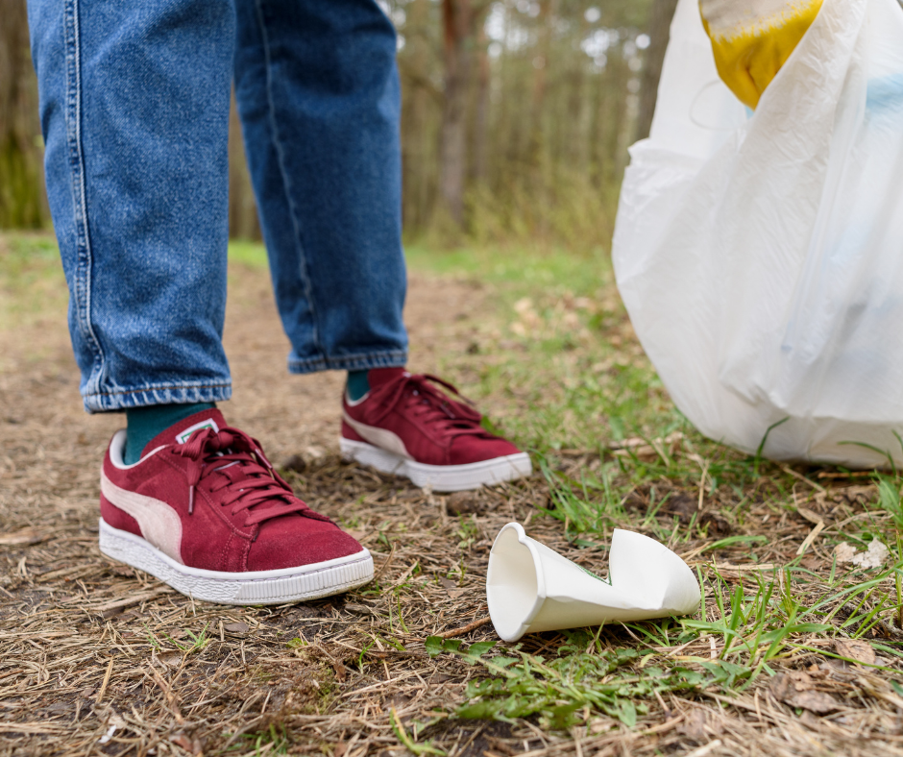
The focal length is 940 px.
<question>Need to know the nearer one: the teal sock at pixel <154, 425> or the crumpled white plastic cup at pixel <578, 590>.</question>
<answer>the crumpled white plastic cup</answer>
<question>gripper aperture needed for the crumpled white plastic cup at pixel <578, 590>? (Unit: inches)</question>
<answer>2.9 inches</answer>
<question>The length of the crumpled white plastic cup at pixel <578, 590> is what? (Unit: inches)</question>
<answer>6.1 inches</answer>
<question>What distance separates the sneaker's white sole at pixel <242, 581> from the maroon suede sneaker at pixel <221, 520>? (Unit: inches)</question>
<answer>2.5 inches</answer>
